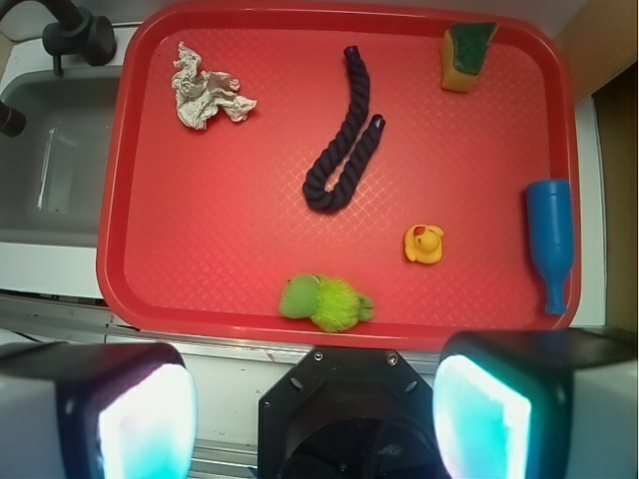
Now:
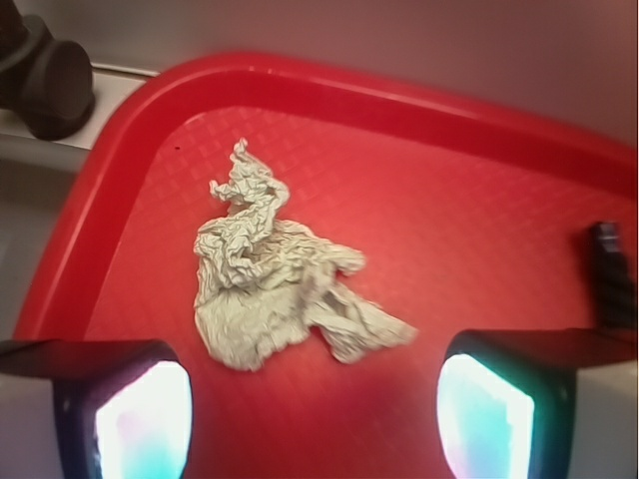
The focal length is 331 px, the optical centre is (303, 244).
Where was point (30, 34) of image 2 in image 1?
[83, 16]
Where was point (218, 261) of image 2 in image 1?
[182, 93]
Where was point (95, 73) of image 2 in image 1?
[114, 28]
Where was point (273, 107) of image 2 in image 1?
[198, 26]
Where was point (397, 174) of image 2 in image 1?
[259, 46]
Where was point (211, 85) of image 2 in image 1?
[168, 22]
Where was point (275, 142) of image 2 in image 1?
[202, 43]
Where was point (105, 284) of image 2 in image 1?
[141, 116]
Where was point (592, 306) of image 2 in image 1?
[356, 89]
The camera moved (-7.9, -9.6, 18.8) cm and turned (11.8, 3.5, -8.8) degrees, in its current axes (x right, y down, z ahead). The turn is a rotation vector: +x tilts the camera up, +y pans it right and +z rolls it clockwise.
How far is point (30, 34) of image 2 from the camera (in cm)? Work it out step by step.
In image 1: (83, 16)
Lens distortion: too large to triangulate
Depth ~ 12.0 cm
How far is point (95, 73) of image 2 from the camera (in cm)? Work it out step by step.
In image 1: (114, 28)
Lens distortion: too large to triangulate
Depth ~ 16.2 cm
